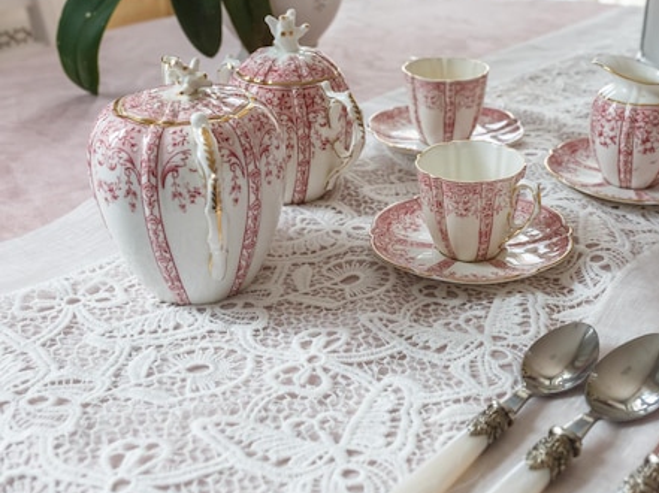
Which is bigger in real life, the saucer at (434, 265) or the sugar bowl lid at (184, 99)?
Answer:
the saucer
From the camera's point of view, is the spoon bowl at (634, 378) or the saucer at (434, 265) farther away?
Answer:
the saucer
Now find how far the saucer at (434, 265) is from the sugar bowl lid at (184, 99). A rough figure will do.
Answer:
about 19 cm
